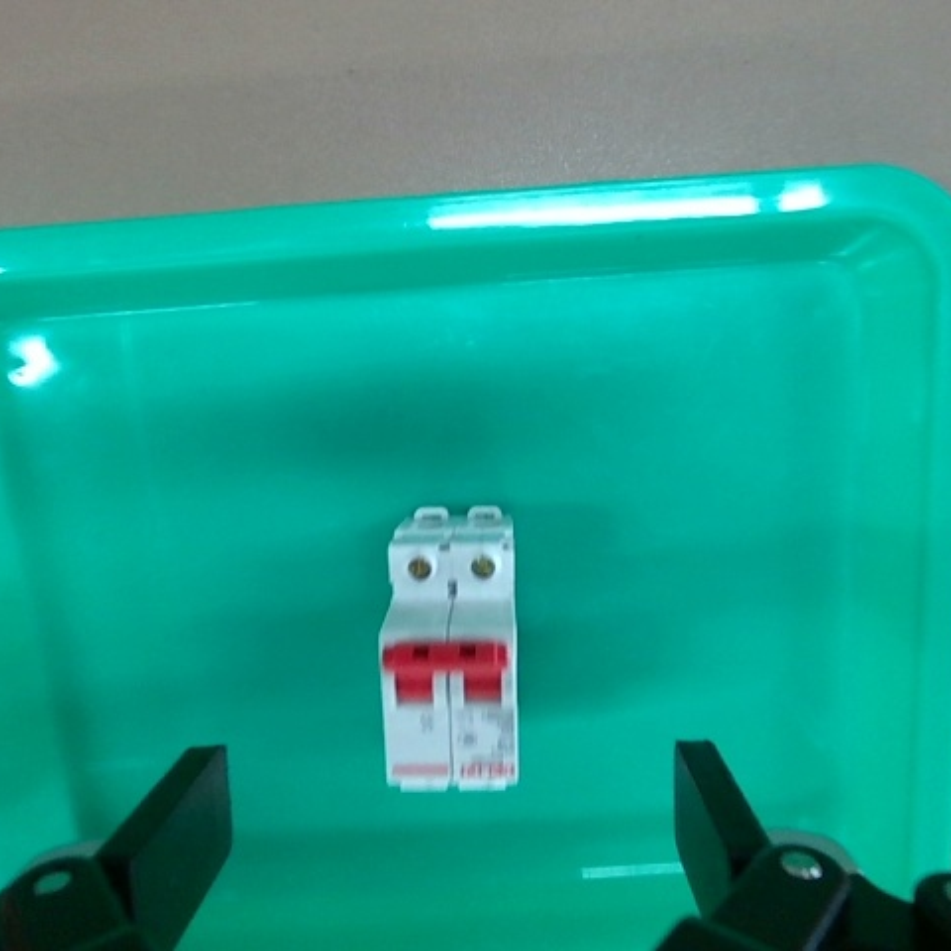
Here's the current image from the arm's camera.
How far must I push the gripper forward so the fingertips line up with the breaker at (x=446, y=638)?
40 mm or so.

